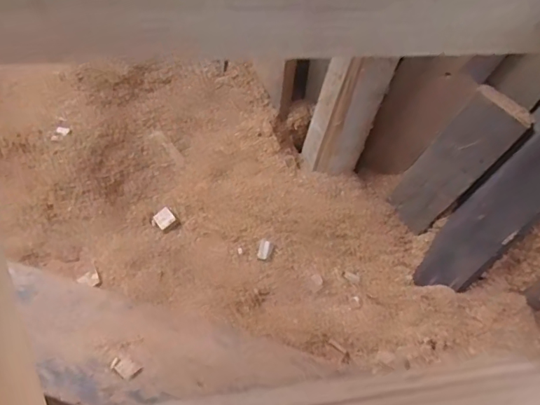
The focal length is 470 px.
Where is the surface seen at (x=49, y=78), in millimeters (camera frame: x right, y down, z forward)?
(-526, -295, 1143)

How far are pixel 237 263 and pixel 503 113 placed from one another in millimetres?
639

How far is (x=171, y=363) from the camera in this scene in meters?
0.739

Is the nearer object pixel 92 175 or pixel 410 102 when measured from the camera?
pixel 410 102

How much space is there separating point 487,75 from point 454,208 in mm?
299

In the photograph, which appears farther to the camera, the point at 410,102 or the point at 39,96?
the point at 39,96

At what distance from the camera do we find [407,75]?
97.8cm

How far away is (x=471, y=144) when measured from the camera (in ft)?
3.171

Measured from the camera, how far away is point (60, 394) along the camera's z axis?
2.342 feet

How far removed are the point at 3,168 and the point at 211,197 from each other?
21.34 inches

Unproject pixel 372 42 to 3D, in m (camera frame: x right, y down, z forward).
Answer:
(0.084, -0.131, 0.386)

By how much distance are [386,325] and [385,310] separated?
0.037 metres

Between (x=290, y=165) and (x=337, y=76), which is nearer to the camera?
(x=337, y=76)

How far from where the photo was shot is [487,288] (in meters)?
1.196

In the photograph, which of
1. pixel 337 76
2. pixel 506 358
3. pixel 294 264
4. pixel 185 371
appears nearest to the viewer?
pixel 185 371

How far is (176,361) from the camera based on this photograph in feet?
2.428

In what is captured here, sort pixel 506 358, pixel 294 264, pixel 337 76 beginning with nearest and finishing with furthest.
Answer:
pixel 337 76, pixel 294 264, pixel 506 358

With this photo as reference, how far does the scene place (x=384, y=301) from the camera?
114.6 centimetres

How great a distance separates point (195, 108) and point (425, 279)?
2.328ft

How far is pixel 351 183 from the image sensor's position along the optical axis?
113.7 cm

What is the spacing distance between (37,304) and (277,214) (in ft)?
1.730

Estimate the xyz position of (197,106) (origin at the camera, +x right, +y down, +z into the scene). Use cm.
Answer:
(-17.9, -23.8, 118.3)

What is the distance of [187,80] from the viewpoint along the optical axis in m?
1.171
